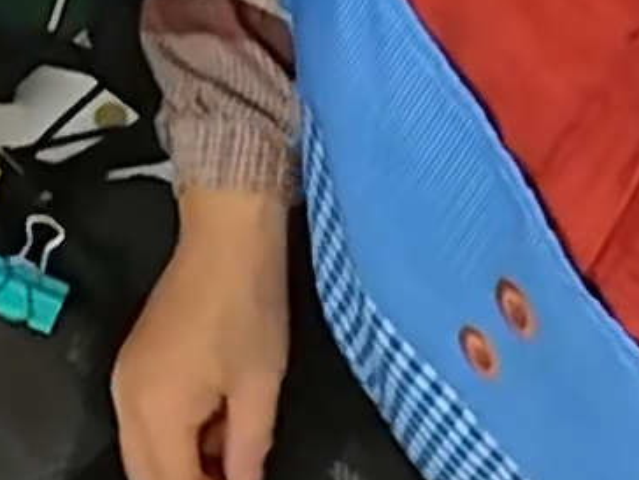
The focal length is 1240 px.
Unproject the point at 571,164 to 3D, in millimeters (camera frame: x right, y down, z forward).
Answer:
(60, -18, 300)

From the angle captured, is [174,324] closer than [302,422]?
Yes

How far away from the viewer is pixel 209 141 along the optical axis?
0.489 metres

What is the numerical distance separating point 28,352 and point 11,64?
0.835 feet

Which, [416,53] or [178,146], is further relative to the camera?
[178,146]

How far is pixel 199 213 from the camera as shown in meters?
0.502

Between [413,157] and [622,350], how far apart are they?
0.256 ft

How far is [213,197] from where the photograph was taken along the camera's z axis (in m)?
0.494

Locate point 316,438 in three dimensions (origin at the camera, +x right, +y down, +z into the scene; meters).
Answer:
(-0.001, 0.088, 0.555)

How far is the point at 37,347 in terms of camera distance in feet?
1.775

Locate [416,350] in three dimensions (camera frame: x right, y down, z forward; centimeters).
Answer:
(3.0, 3.5, 39.2)

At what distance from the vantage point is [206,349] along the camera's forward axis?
1.591 ft

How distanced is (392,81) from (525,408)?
0.342ft

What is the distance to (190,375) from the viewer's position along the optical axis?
48.2cm

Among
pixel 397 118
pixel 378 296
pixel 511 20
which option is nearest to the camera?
pixel 511 20

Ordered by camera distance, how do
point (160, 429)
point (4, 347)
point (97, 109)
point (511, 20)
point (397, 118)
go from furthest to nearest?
point (97, 109)
point (4, 347)
point (160, 429)
point (397, 118)
point (511, 20)

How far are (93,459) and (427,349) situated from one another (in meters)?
0.225

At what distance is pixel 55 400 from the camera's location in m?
0.544

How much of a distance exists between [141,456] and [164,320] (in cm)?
5.5

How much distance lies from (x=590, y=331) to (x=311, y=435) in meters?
0.259

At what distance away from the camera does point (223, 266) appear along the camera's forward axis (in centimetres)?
49.1

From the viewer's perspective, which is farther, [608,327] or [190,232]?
[190,232]

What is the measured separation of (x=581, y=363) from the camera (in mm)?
325
